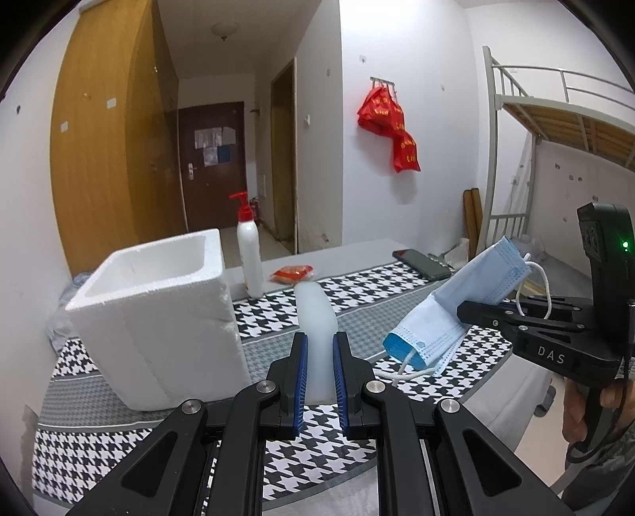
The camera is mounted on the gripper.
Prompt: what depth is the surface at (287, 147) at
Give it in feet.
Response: 8.3ft

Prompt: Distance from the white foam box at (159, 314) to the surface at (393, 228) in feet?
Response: 5.7ft

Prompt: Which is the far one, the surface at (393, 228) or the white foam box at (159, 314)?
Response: the surface at (393, 228)

